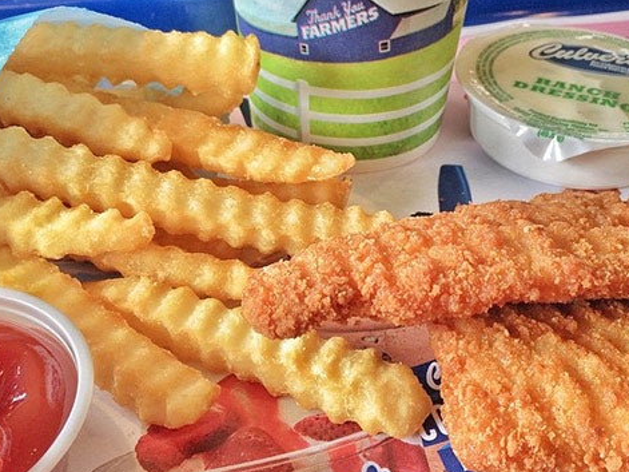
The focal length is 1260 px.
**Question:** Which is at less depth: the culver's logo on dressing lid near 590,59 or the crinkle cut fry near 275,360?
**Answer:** the crinkle cut fry

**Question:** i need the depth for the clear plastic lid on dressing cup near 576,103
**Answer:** 34 cm

